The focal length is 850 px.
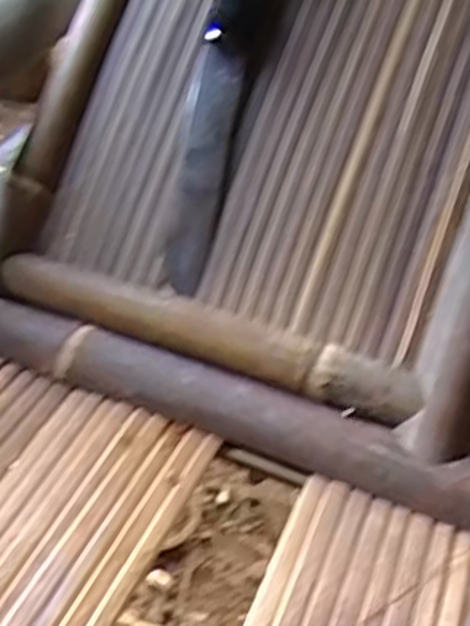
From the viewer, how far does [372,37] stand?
2.240 ft

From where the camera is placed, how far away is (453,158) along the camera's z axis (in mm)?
644

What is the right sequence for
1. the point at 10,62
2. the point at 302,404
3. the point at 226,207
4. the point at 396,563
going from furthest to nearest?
the point at 10,62
the point at 226,207
the point at 302,404
the point at 396,563

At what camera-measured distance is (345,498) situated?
56.8 centimetres

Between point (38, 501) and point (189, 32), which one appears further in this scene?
point (189, 32)

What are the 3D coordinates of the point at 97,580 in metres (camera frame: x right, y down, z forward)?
(-0.082, 0.160, 0.500)

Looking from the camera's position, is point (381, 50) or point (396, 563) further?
point (381, 50)

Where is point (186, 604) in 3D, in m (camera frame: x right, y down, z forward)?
(-0.049, 0.294, 0.848)

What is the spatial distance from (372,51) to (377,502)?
1.132 ft

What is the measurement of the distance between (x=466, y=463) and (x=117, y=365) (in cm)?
24.9

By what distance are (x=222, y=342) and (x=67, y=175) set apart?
0.198m

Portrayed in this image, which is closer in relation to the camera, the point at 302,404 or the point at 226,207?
the point at 302,404

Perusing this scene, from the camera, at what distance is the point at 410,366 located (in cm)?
60.5

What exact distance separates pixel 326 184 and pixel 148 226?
5.54 inches

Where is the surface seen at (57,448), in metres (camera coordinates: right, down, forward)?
(-0.121, 0.093, 0.576)

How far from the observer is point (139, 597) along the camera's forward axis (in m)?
0.848

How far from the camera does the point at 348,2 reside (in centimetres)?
68.2

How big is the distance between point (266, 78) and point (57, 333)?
0.258 metres

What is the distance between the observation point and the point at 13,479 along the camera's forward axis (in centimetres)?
55.0

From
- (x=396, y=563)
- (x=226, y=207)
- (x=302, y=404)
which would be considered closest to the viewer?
(x=396, y=563)

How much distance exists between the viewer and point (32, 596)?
0.484m

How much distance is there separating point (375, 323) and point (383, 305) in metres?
0.014

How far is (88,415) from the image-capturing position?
60.4cm
